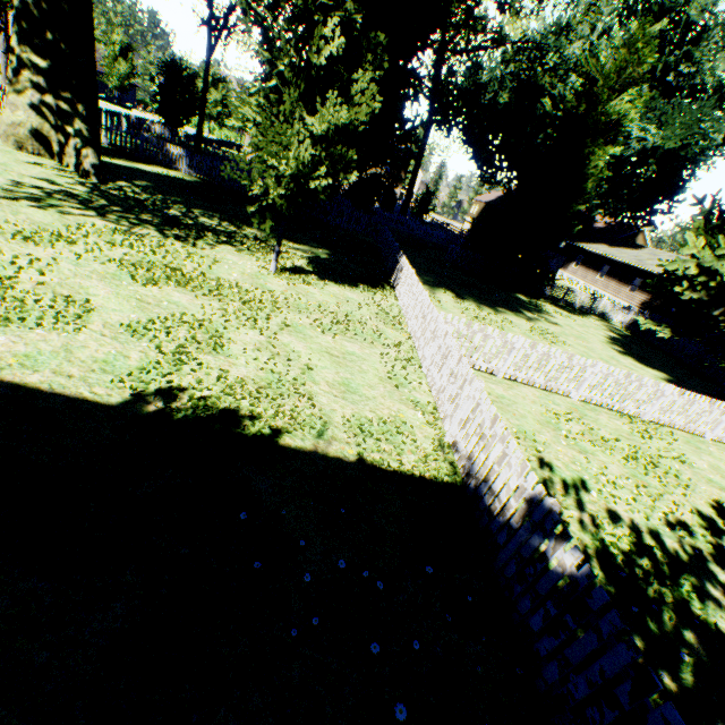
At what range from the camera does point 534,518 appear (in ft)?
13.3

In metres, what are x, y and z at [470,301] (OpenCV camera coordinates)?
(5.26, -2.95, 17.62)

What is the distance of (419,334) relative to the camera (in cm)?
985

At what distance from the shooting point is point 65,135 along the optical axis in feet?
45.8

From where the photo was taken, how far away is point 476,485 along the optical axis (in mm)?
5328

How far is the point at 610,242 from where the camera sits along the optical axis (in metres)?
43.3

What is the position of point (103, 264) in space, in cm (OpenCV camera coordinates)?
(-586, -222, 820)

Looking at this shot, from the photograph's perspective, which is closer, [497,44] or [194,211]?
[194,211]

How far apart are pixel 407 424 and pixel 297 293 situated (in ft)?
18.6

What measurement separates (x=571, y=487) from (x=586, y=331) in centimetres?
1755

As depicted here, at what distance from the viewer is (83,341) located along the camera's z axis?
5.71 m

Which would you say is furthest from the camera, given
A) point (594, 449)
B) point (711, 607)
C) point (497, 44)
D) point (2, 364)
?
point (497, 44)

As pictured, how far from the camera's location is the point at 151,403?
5.05 m

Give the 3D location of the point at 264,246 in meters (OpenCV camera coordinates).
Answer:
(-3.72, -4.40, 13.75)

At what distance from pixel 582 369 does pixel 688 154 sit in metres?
34.1

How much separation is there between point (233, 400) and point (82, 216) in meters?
9.54

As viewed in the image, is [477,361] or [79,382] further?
[477,361]

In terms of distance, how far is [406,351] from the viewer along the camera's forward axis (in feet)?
31.2

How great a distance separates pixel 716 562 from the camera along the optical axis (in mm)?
6184

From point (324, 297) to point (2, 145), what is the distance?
572 inches

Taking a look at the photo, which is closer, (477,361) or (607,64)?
(477,361)

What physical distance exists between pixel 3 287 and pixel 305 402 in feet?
17.9

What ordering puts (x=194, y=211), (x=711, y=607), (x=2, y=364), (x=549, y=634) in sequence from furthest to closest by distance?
(x=194, y=211)
(x=711, y=607)
(x=2, y=364)
(x=549, y=634)
